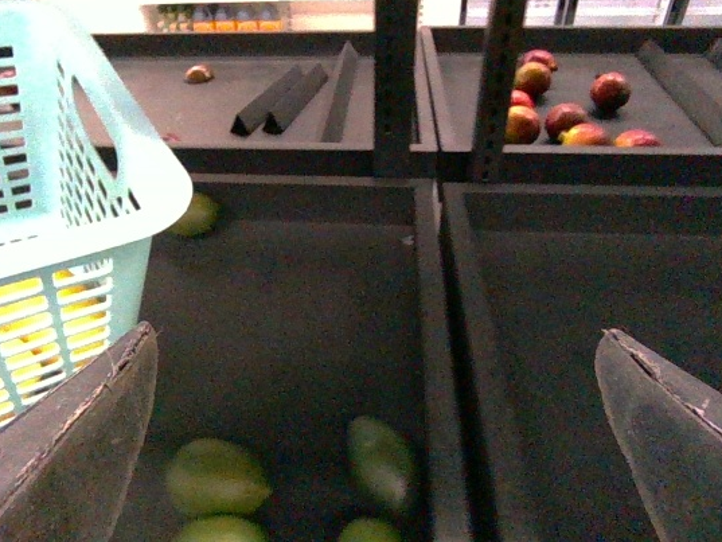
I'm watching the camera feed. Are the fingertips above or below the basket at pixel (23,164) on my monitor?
below

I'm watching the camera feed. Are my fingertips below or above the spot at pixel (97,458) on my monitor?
above

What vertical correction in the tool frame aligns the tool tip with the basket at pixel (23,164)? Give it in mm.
110 mm down

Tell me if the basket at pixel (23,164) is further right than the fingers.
no

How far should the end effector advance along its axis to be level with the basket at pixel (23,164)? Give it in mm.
roughly 337 mm

